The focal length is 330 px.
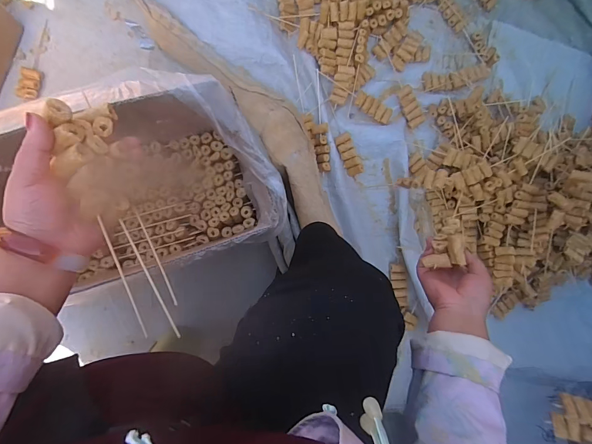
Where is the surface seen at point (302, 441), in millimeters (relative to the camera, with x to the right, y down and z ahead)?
(5, 165, 247)

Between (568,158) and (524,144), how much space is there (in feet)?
0.44

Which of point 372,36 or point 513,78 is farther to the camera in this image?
point 513,78

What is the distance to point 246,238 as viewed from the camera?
42.5cm

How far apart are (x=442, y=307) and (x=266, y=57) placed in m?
0.62

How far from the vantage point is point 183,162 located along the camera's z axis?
569mm

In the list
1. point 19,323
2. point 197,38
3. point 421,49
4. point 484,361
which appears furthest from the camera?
point 421,49

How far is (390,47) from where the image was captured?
0.79 meters

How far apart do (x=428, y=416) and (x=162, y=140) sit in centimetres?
54.3

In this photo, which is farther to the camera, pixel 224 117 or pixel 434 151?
pixel 434 151

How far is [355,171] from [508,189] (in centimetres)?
33.8

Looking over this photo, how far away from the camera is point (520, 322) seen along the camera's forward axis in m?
0.81

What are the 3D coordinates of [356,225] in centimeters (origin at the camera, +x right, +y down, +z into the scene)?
(13.8, 0.9, 74.7)

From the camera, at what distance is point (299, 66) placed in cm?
75.7

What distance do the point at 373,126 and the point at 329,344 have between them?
546 millimetres

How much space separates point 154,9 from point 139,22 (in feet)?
0.23

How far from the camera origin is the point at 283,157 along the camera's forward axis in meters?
0.62

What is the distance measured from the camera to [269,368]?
36.9cm

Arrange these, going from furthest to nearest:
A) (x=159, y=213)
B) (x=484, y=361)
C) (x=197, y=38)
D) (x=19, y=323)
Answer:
(x=197, y=38)
(x=159, y=213)
(x=484, y=361)
(x=19, y=323)

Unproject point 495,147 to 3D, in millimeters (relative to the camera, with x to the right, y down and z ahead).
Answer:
(469, -174, 774)

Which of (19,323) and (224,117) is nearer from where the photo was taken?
(19,323)

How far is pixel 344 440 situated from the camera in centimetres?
21.0

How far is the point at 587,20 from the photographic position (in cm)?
88.5
